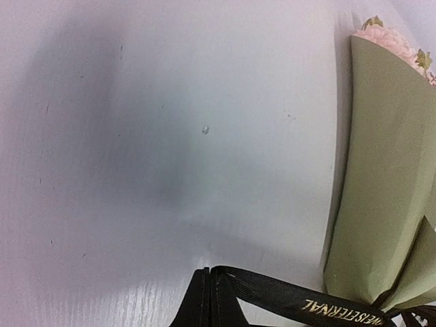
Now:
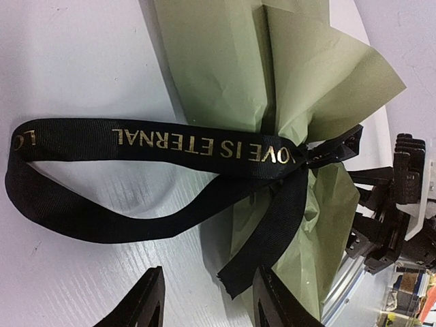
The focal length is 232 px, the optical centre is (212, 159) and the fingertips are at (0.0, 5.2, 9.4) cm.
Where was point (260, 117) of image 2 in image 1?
[379, 294]
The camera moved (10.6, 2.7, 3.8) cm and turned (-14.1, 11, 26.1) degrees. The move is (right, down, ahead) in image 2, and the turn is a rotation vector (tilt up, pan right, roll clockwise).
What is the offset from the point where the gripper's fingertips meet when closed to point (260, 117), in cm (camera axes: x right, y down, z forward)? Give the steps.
In image 1: (379, 294)
Lens distortion: too large to triangulate
Estimated depth ~ 12.4 cm
Right of the camera = (x - centre x) * depth / focal length = (260 - 212) * 12.4 / 232 = 2.6 cm
Down from the camera = (y - centre y) * depth / focal length = (117 - 159) * 12.4 / 232 = -2.2 cm
Offset = (right, down, depth) - fingertips = (2.6, -2.2, 12.4) - (0.0, 5.2, 9.4) = (2.6, -7.4, 3.0) cm
Between the fingers? no
